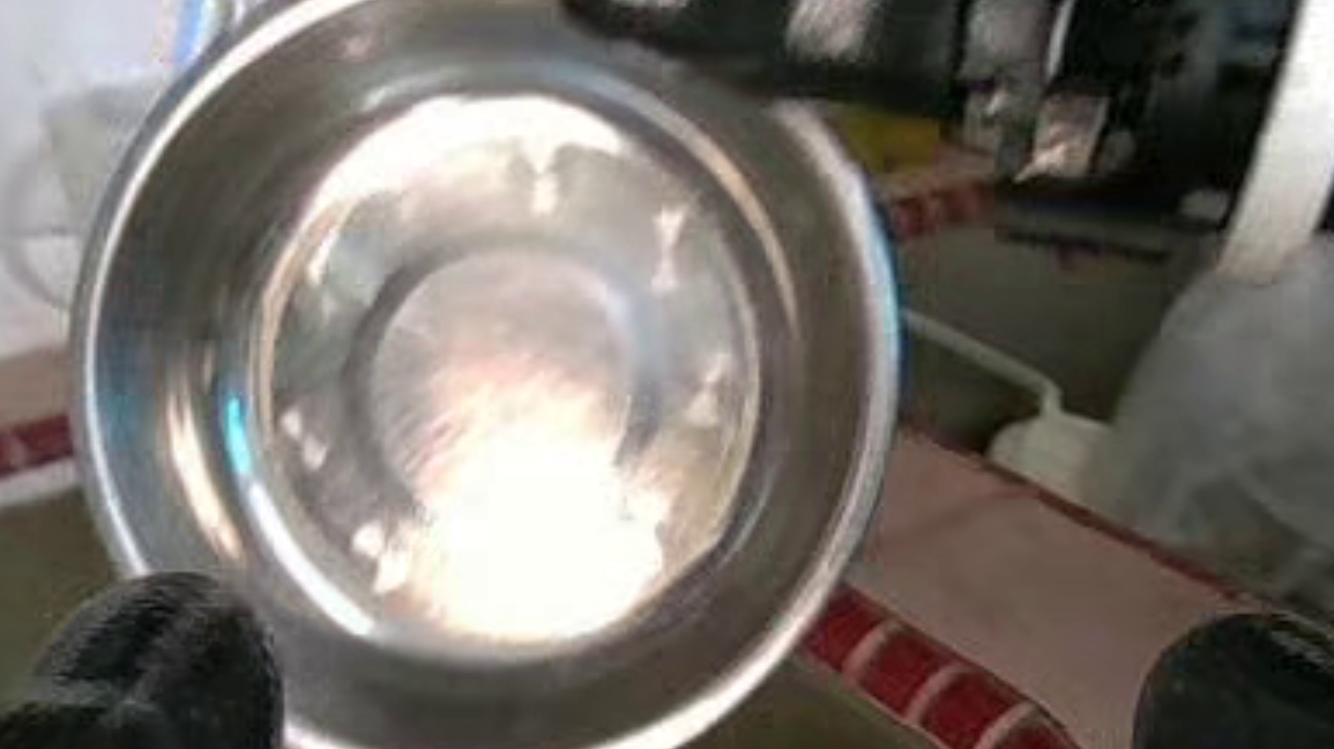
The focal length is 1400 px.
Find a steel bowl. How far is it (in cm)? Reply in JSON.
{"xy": [486, 327], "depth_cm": 26.5}
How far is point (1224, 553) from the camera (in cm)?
54.5
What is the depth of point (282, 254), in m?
0.265
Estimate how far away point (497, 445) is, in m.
0.266
